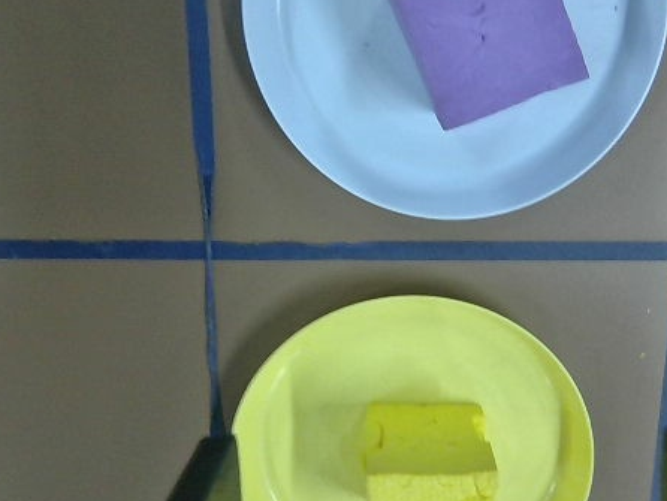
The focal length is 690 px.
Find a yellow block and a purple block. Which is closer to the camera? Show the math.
Yellow block: at (428, 474), depth ≈ 31.4 cm
Purple block: at (486, 26), depth ≈ 26.8 cm
Compare the depths: 26.8 < 31.4
Answer: purple block
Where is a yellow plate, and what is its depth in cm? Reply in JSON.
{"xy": [299, 392], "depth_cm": 37.0}
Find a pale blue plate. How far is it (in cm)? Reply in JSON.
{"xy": [346, 17], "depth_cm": 32.1}
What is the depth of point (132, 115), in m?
0.334
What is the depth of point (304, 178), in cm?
34.6
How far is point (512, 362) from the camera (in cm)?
36.8
